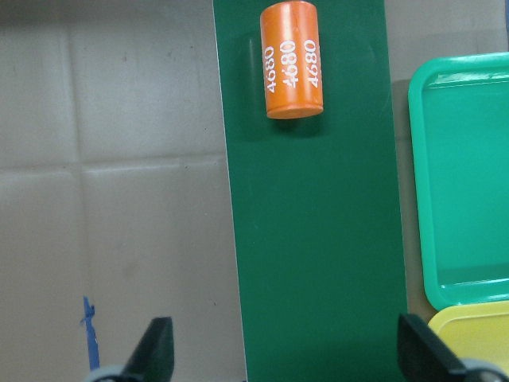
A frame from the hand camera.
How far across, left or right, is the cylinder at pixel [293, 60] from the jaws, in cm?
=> Right by 1.6 cm
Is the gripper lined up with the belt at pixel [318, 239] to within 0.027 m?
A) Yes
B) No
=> B
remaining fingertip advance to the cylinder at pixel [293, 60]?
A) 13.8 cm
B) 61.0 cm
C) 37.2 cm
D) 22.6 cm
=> A
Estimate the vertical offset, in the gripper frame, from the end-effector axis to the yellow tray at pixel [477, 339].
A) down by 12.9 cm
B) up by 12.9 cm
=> A
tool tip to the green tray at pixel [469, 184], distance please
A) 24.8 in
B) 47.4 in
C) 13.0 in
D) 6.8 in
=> C
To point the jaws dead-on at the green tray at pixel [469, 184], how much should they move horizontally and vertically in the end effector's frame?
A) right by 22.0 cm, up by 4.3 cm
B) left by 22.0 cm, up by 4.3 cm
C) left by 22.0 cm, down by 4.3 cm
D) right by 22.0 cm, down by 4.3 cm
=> A
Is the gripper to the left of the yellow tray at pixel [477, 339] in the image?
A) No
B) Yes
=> B
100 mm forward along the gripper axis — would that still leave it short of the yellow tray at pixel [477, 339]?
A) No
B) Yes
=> B
